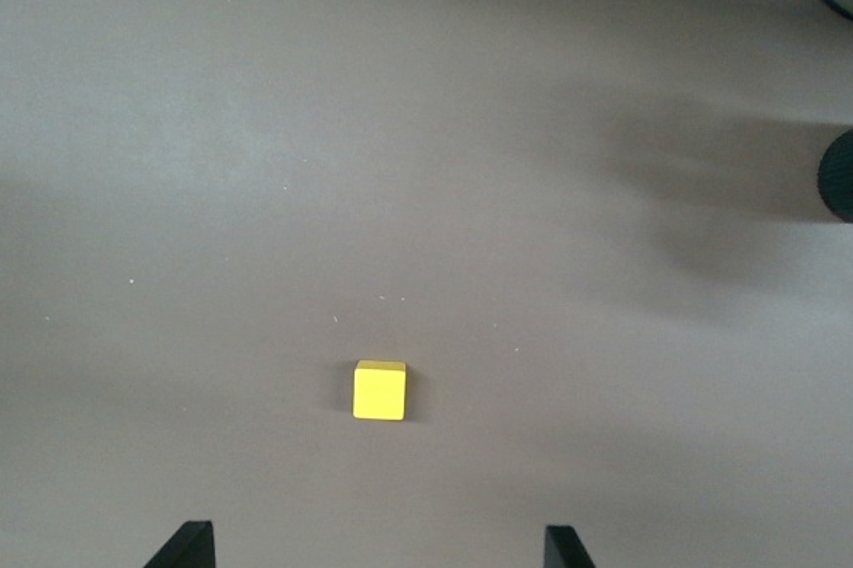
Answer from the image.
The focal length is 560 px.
(1) How far is the yellow block from the end effector fingertips? Measure in cm. Round it.
Solution: 39
